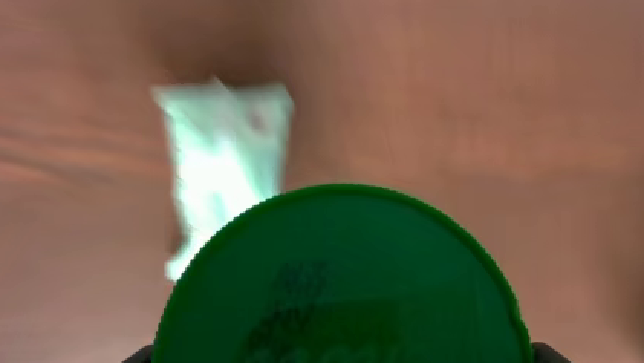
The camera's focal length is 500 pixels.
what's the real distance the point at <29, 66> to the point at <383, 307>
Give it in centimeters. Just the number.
32.8
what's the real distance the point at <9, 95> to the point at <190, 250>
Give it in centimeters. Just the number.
15.0
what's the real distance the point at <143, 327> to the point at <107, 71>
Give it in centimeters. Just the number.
17.0
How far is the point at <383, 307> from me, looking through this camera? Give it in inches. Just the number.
3.3
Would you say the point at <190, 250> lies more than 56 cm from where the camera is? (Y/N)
N
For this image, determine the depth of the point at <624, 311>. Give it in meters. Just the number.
0.408
